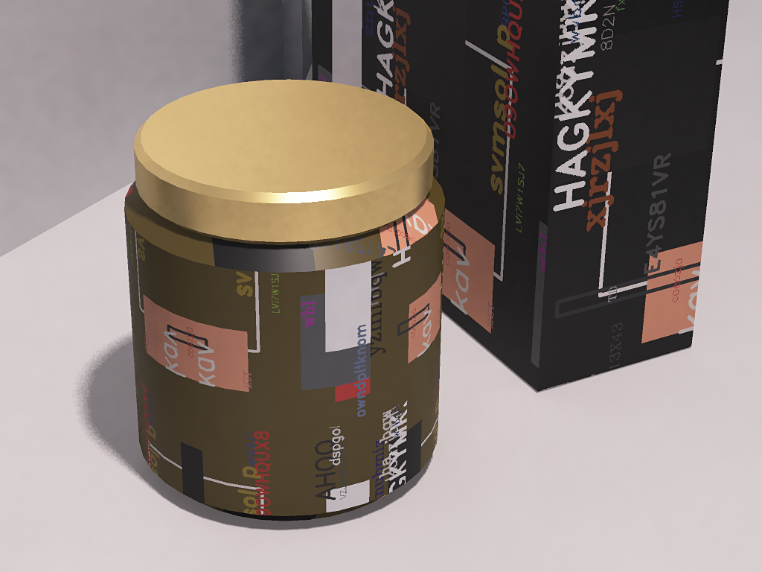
Operator: Point (578,214) nearer to the lens than the jar at pixel (286,296)? Return JSON.
Robot: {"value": false}
Operator: Depth to point (49,558), please. (Unit: cm) A rough figure will do. Return JSON.
Robot: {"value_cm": 48}
Operator: Where along the depth axis is point (304,297), counting from the camera (cm)? A rough figure will do. Return JSON.
Robot: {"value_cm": 46}
Operator: Depth reading at point (641,471) (cm)? A rough figure will do. Return JSON.
Robot: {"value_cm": 52}
Operator: What's the z-distance of point (213,325) from the camera (cm)? A rough figure will do. Return JSON.
Robot: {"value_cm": 47}
Operator: Checking: how far is point (310,296) from my camera right now (cm)? A rough figure will do. Return JSON.
Robot: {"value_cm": 46}
Operator: Let me check the distance from the jar at pixel (286,296) to point (641,471). (Unit: cm) A rough figure will do. Return JSON.
Robot: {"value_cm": 13}
